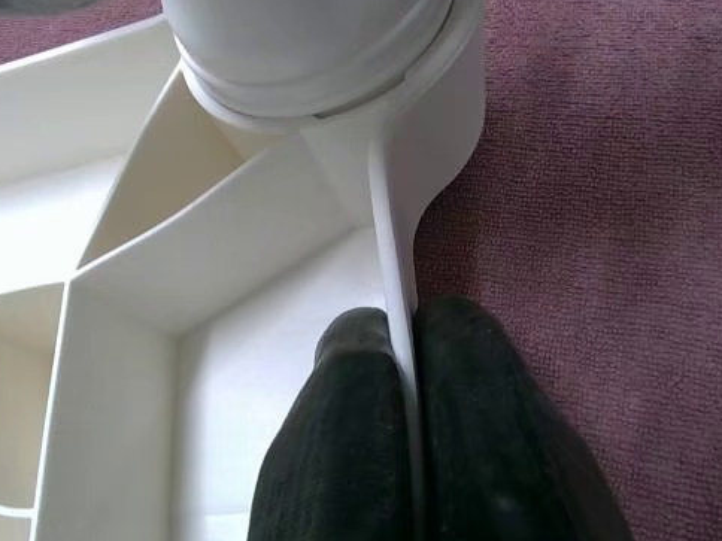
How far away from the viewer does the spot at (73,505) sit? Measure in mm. I'd estimate 110 mm.
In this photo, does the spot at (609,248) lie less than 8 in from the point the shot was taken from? yes
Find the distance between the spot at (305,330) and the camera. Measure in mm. Its depth is about 132 mm.
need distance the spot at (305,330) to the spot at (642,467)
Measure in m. 0.070 m
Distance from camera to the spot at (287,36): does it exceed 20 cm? no
